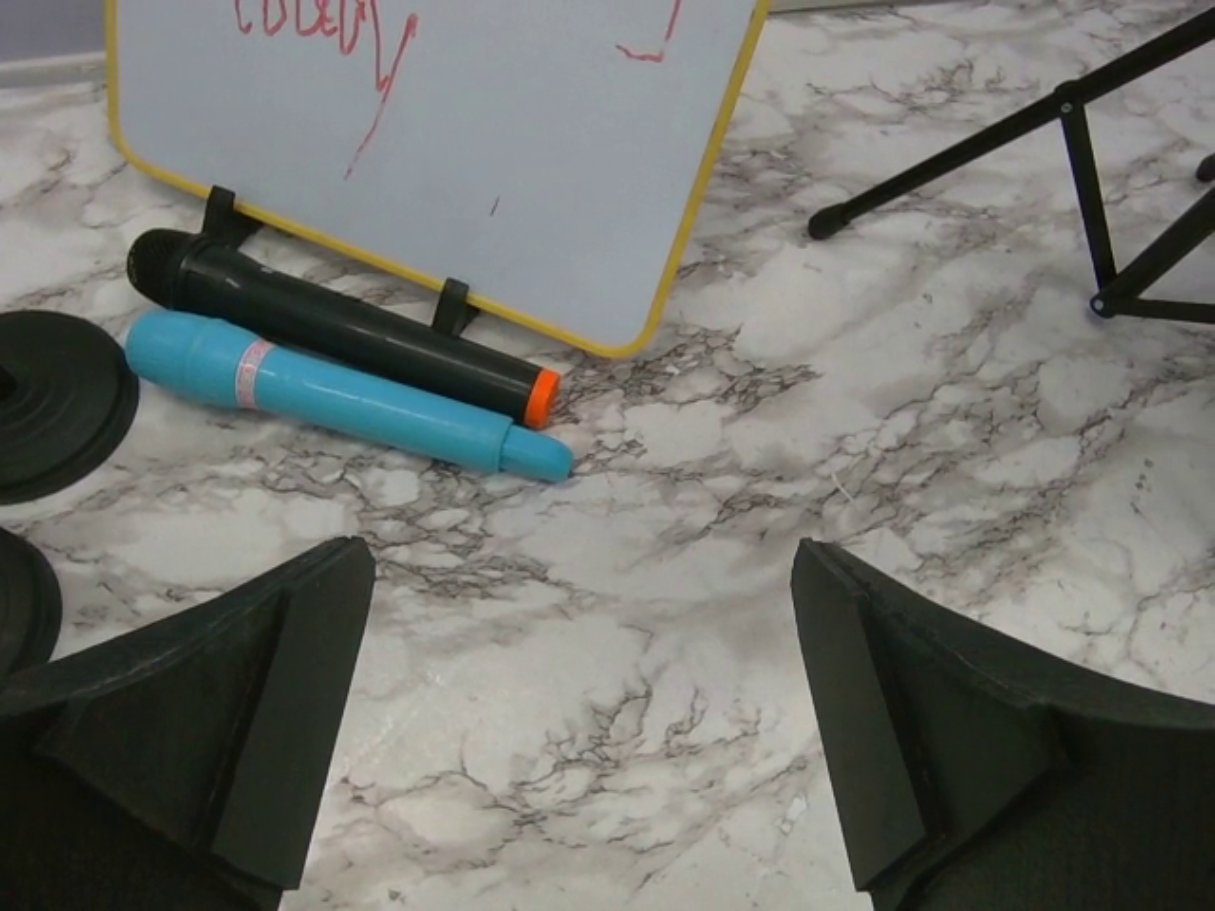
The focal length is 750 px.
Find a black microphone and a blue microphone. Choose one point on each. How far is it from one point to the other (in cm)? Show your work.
Black microphone: pixel (192, 274), depth: about 39.2 cm
Blue microphone: pixel (213, 361), depth: about 37.5 cm
Offset across the image: about 5.3 cm
Depth offset = 39.2 - 37.5 = 1.7 cm
Distance = sqrt(offset across the image^2 + depth offset^2) = sqrt(5.3^2 + 1.7^2) = 5.6 cm
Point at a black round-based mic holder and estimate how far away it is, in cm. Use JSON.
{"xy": [69, 388], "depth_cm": 38.5}
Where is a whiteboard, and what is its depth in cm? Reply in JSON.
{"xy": [517, 150], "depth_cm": 38.2}
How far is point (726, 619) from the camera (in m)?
0.385
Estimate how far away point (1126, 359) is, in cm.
48.3
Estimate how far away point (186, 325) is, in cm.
38.0
